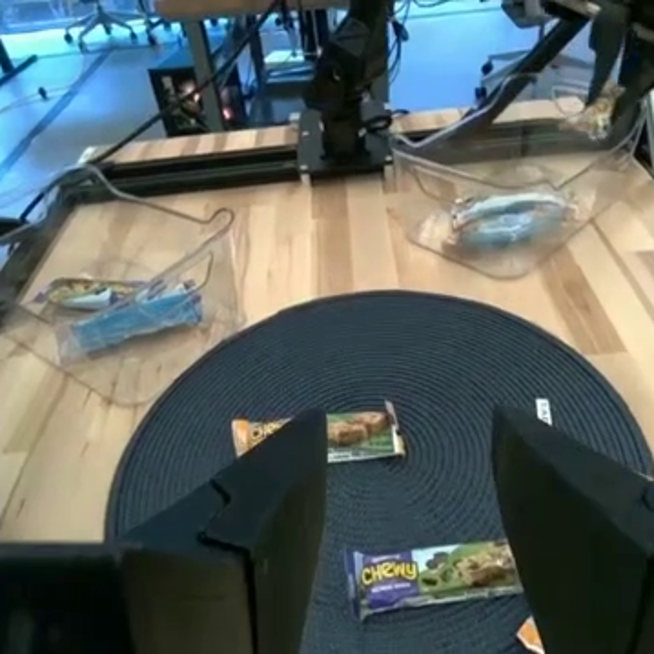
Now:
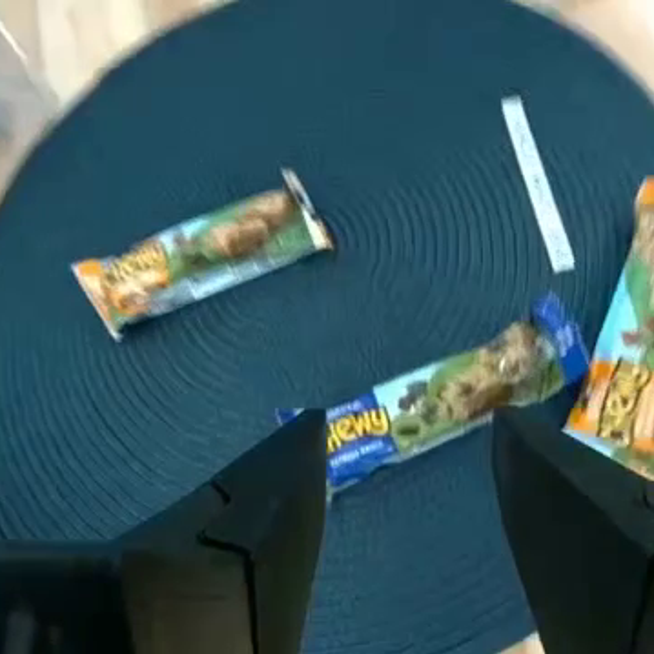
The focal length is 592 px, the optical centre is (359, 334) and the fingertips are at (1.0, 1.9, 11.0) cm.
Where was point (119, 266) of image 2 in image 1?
[264, 429]
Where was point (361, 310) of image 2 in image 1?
[414, 500]
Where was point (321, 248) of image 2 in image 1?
[397, 454]
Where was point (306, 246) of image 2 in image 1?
[388, 450]
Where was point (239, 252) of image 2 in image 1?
[343, 441]
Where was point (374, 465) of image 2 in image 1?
[401, 600]
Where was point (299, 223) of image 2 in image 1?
[388, 434]
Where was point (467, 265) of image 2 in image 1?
[492, 491]
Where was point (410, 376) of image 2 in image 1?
[438, 548]
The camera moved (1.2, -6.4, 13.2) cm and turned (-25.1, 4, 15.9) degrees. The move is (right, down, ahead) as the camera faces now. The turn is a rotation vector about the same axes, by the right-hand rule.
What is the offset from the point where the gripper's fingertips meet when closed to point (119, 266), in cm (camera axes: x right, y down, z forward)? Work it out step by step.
Same point in image 1: (264, 429)
Lens distortion: small
With the camera's turn undone = (264, 429) rotated by (25.1, -4, -15.9) degrees = (213, 197)
Shift in x = 213 - 119 = 94 px
Pixels from centre = 213 - 359 = -146 px
Depth = (focal length * move right - pixels from centre * move ahead) / shift = (592 * 1.2 - (-146) * 13.2) / 94 = (710.4 - (-1927.2)) / 94 = 2637.6 / 94 = 28.1 cm
Right of the camera = (x - centre x) * depth / focal length = (119 - 359) * 28.1 / 592 = -11.4 cm
Down from the camera = (y - centre y) * depth / focal length = (266 - 334) * 28.1 / 592 = -3.2 cm
Offset = (right, down, depth) - fingertips = (-11.4, -3.2, 28.1) - (1.0, 1.9, 11.0) = (-12.4, -5.1, 17.1) cm
Between the fingers? no
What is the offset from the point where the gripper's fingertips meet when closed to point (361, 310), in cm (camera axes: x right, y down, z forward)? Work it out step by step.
Same point in image 1: (414, 500)
Lens distortion: small
With the camera's turn undone = (414, 500) rotated by (25.1, -4, -15.9) degrees = (378, 223)
Shift in y = 223 - 310 = -87 px
Pixels from centre = 223 - 334 = -111 px
Depth = (focal length * move down - pixels from centre * move ahead) / shift = (592 * (-6.4) - (-111) * 13.2) / (-87) = (-3788.8 - (-1465.2)) / (-87) = -2323.6 / (-87) = 26.7 cm
Right of the camera = (x - centre x) * depth / focal length = (361 - 359) * 26.7 / 592 = 0.1 cm
Down from the camera = (y - centre y) * depth / focal length = (310 - 334) * 26.7 / 592 = -1.1 cm
Offset = (right, down, depth) - fingertips = (0.1, -1.1, 26.7) - (1.0, 1.9, 11.0) = (-0.9, -3.0, 15.7) cm
Between the fingers? no
